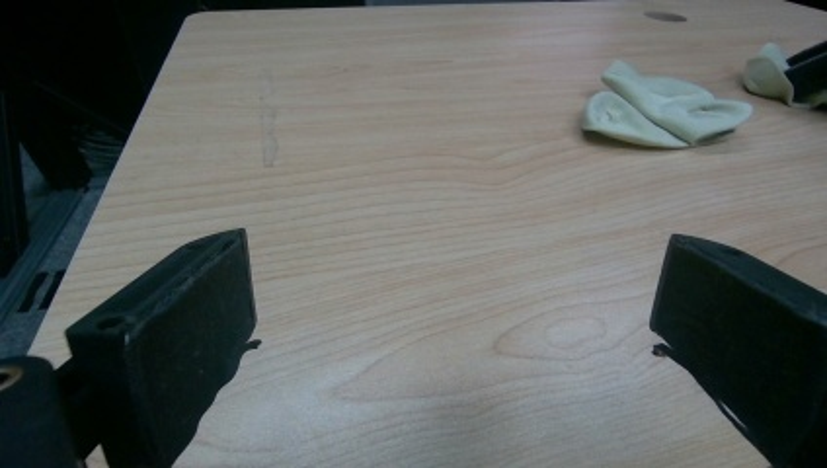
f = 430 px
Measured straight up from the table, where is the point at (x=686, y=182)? 0.000 meters
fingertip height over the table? 0.048 meters
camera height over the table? 0.128 meters
